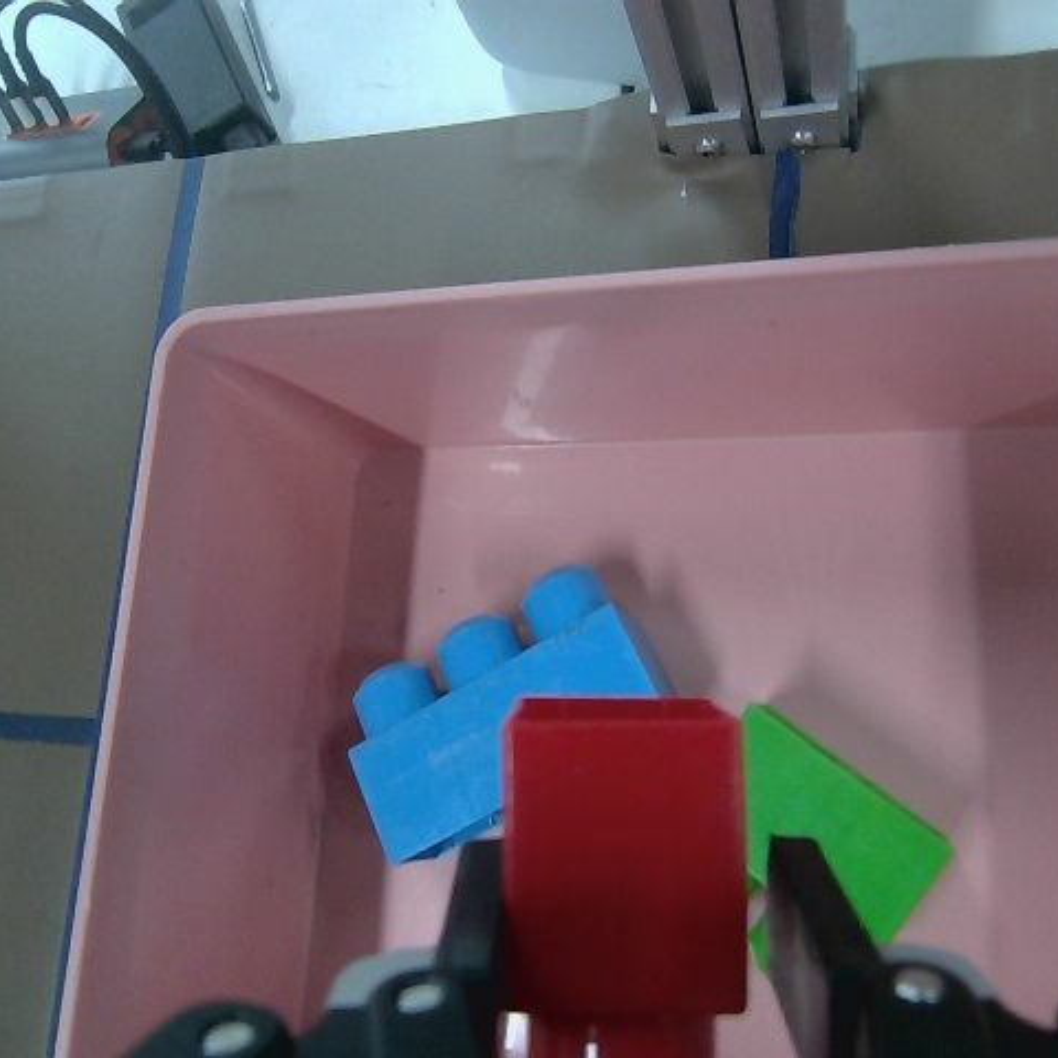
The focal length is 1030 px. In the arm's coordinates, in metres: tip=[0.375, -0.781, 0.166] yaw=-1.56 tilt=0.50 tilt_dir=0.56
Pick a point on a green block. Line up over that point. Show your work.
Green block: pixel (889, 854)
Where the gripper would land: (637, 898)
Offset right in the picture ≈ 0.039 m
Offset up in the picture ≈ 0.006 m
Picture right, in the arm's axes = (cos(yaw), sin(yaw)) = (cos(-1.56), sin(-1.56)) = (0.011, -1.000)
Picture up, in the arm's axes = (-sin(yaw), cos(yaw)) = (1.000, 0.011)
Move = offset right · picture right + offset up · picture up = 0.039 · (0.011, -1.000) + 0.006 · (1.000, 0.011) = (0.006, -0.039) m
Goal = tip + move = (0.375, -0.781) + (0.006, -0.039) = (0.381, -0.820) m
Distance to move = √(0.006² + (-0.039)²) = 0.039 m
Lined up before the move (within 0.02 m)? 0.039 ≥ 0.02, so no
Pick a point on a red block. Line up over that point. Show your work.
Red block: pixel (624, 787)
Where the gripper would land: (637, 898)
Offset right in the picture ≈ 0.004 m
Offset up in the picture ≈ 0.016 m
Picture right, in the arm's axes = (cos(yaw), sin(yaw)) = (cos(-1.56), sin(-1.56)) = (0.011, -1.000)
Picture up, in the arm's axes = (-sin(yaw), cos(yaw)) = (1.000, 0.011)
Move = offset right · picture right + offset up · picture up = 0.004 · (0.011, -1.000) + 0.016 · (1.000, 0.011) = (0.016, -0.004) m
Goal = tip + move = (0.375, -0.781) + (0.016, -0.004) = (0.391, -0.785) m
Distance to move = √(0.016² + (-0.004)²) = 0.016 m
Lined up before the move (within 0.02 m)? 0.016 < 0.02, so yes
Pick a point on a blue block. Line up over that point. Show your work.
Blue block: pixel (428, 765)
Where the gripper would land: (637, 898)
Offset right in the picture ≈ -0.090 m
Offset up in the picture ≈ 0.033 m
Picture right, in the arm's axes = (cos(yaw), sin(yaw)) = (cos(-1.56), sin(-1.56)) = (0.011, -1.000)
Picture up, in the arm's axes = (-sin(yaw), cos(yaw)) = (1.000, 0.011)
Move = offset right · picture right + offset up · picture up = -0.090 · (0.011, -1.000) + 0.033 · (1.000, 0.011) = (0.032, 0.090) m
Goal = tip + move = (0.375, -0.781) + (0.032, 0.090) = (0.407, -0.691) m
Distance to move = √(0.032² + 0.090²) = 0.096 m
Lined up before the move (within 0.02 m)? 0.096 ≥ 0.02, so no
